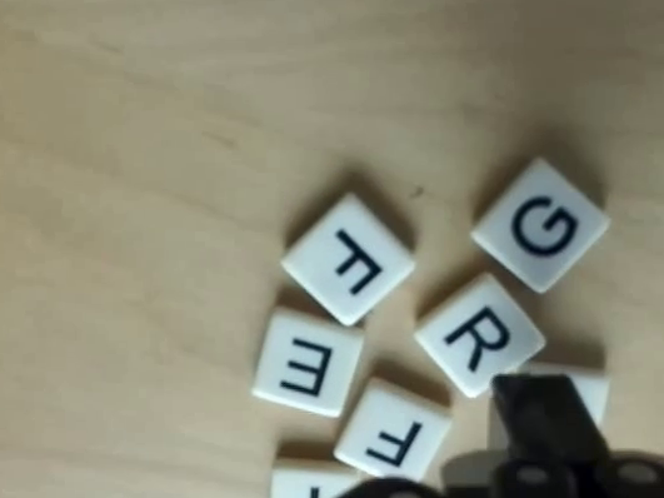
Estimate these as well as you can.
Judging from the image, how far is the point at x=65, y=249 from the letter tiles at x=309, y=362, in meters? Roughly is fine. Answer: Roughly 0.05 m
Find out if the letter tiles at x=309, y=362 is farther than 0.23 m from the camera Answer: No
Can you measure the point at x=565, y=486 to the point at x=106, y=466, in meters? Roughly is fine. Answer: Roughly 0.11 m
